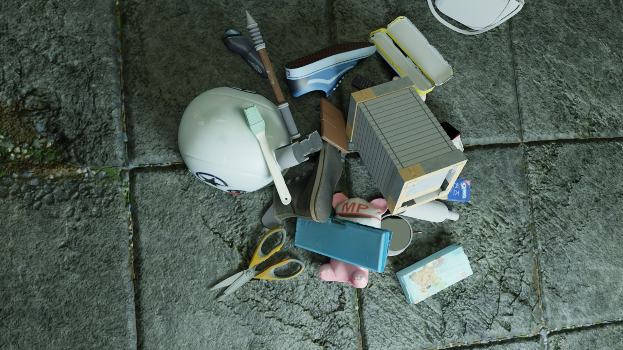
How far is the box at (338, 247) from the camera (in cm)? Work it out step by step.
Opposite edges: (295, 229), (387, 252)
Actual size across the line of sight ≈ 20.8 cm
Apparent size = √((387 − 295)² + (252 − 229)²) = 95 px
Focal length ≈ 450 px
Distance = focal length × actual size ÷ apparent size = 450 × 20.8 ÷ 95 = 98.5 cm
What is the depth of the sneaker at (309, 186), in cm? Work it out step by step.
Opposite edges: (340, 153), (277, 219)
Actual size across the line of sight ≈ 21.0 cm
Apparent size = √((340 − 277)² + (219 − 153)²) = 91 px
Distance = focal length × actual size ÷ apparent size = 450 × 21.0 ÷ 91 = 103.8 cm
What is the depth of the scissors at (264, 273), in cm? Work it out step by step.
Opposite edges: (216, 300), (290, 258)
Actual size across the line of sight ≈ 19.6 cm
Apparent size = √((290 − 216)² + (300 − 258)²) = 85 px
Distance = focal length × actual size ÷ apparent size = 450 × 19.6 ÷ 85 = 103.8 cm
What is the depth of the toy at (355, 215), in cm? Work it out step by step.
Opposite edges: (360, 197), (343, 282)
Actual size across the line of sight ≈ 19.9 cm
Apparent size = √((360 − 343)² + (282 − 197)²) = 87 px
Distance = focal length × actual size ÷ apparent size = 450 × 19.9 ÷ 87 = 102.9 cm
